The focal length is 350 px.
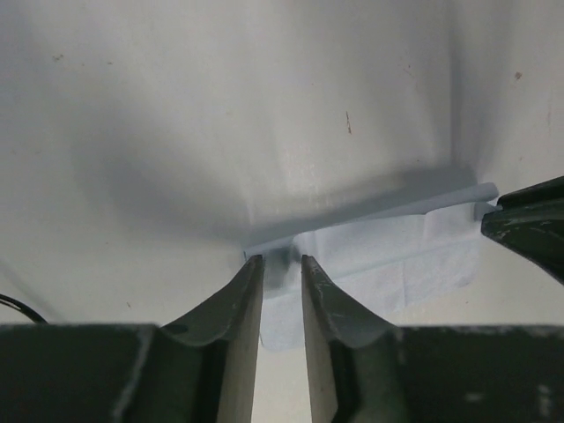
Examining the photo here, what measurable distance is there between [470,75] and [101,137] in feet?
0.57

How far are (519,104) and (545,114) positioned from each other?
0.074 feet

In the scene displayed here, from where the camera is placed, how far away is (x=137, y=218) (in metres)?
0.14

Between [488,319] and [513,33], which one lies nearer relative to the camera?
[513,33]

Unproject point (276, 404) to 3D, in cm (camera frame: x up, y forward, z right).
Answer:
(-10.3, 18.5, -0.5)

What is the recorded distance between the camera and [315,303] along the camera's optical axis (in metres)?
0.10

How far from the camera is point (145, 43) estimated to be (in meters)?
0.13

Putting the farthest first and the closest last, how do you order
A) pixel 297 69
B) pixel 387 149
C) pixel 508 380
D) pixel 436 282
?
pixel 436 282 > pixel 387 149 > pixel 297 69 > pixel 508 380

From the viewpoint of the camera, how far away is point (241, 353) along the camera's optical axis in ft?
0.28

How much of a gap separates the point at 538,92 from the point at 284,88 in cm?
15.1

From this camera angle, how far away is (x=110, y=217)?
13.6cm

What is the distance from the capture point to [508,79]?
183mm

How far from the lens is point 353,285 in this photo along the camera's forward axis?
18.2cm

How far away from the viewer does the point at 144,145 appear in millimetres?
134

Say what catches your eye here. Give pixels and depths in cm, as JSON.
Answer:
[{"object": "cloth", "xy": [397, 256], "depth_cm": 17.8}]

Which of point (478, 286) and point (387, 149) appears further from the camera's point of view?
point (478, 286)

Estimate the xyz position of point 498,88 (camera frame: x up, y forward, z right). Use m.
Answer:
(0.067, 0.182, 0.114)

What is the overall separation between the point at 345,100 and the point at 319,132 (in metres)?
0.02
